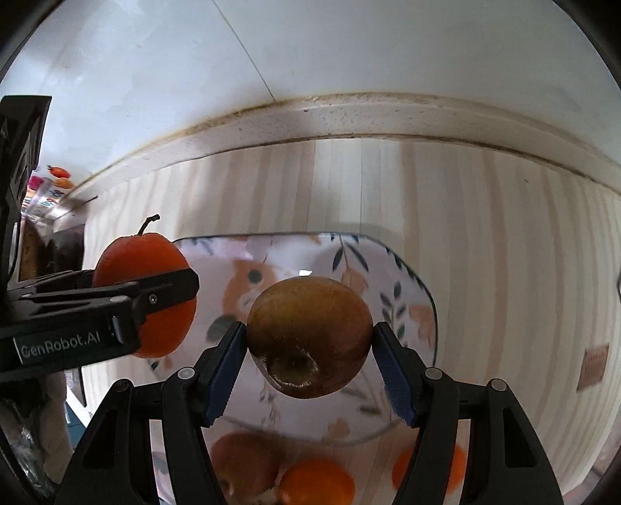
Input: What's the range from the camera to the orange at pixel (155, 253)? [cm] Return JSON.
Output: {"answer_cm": 12.1}
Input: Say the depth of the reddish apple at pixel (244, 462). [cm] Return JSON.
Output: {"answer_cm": 13.7}
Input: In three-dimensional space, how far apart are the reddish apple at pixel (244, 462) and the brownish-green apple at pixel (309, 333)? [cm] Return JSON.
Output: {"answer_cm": 14.9}
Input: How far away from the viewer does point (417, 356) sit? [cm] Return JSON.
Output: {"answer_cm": 7.9}
